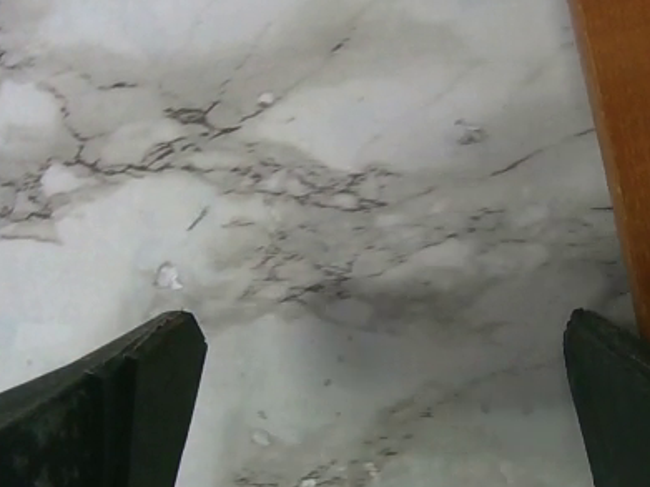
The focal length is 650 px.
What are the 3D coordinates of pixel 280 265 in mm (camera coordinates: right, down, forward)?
(-12, 6, 181)

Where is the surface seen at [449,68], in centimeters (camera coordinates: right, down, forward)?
(3.0, -4.3, 15.6)

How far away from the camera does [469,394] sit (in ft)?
0.53

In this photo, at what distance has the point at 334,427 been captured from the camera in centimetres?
17.7

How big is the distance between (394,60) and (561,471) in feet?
0.36

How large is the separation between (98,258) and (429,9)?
0.12 meters

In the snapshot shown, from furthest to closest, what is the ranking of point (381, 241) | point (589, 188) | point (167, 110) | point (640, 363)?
point (167, 110) > point (381, 241) > point (589, 188) > point (640, 363)

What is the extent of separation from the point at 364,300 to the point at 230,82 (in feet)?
0.23

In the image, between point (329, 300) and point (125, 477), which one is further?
point (329, 300)

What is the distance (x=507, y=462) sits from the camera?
15.7cm

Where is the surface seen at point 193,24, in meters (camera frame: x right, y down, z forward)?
(-0.036, -0.061, 0.188)

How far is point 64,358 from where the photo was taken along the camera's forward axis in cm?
21.8

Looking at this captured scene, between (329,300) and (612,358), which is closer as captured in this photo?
(612,358)

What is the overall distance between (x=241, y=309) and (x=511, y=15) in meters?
0.11

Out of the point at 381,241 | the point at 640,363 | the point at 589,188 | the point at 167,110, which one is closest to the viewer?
the point at 640,363

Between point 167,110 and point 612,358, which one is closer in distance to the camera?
point 612,358

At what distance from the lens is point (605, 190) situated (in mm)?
142

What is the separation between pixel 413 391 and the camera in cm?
16.7

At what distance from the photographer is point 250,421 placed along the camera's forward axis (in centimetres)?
18.9

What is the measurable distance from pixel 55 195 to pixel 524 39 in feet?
0.49

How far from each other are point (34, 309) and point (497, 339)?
0.15 metres

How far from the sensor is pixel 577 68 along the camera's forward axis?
143 millimetres

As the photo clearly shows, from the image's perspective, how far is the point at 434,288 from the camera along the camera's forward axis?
162 mm
